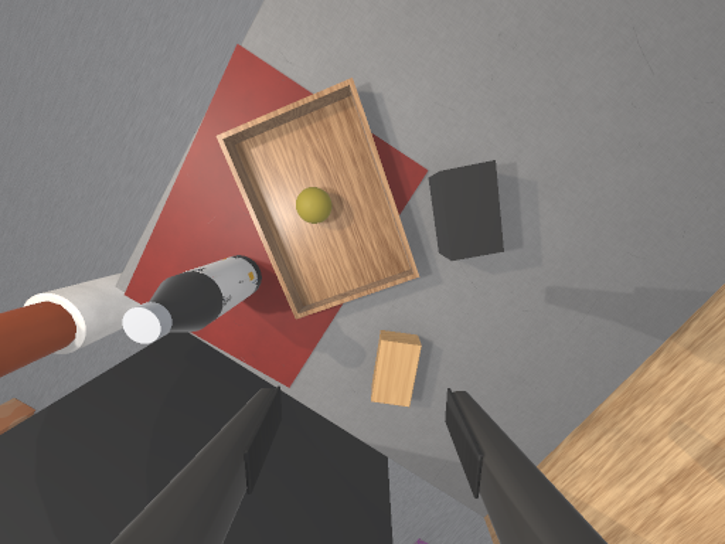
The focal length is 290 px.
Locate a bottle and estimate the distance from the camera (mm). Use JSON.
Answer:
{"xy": [193, 299], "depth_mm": 258}

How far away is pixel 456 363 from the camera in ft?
1.351

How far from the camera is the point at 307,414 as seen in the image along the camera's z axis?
78.7 centimetres

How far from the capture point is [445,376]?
16.40 inches

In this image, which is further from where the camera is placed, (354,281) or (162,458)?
(162,458)

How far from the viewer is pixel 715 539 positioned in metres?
0.286

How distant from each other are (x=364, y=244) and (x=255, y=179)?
159mm

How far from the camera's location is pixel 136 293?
40.4 centimetres

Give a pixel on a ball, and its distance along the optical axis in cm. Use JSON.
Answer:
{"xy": [313, 204], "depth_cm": 32.5}

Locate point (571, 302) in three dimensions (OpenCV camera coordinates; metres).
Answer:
(0.279, 0.041, 0.387)

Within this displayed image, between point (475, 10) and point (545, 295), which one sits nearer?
point (475, 10)

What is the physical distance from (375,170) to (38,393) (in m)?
1.964

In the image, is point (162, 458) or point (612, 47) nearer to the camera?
point (612, 47)

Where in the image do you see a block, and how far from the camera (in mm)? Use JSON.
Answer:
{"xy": [467, 211], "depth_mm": 307}

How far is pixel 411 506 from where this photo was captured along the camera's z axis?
4.674ft

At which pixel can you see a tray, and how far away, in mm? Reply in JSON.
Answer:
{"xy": [337, 166], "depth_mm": 356}

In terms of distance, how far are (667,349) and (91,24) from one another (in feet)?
5.986

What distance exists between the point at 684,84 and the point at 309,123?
1.417 ft

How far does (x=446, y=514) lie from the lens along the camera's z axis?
1.428 metres

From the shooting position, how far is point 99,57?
3.453 ft

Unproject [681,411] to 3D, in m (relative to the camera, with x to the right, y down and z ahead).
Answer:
(0.400, 0.175, 0.363)
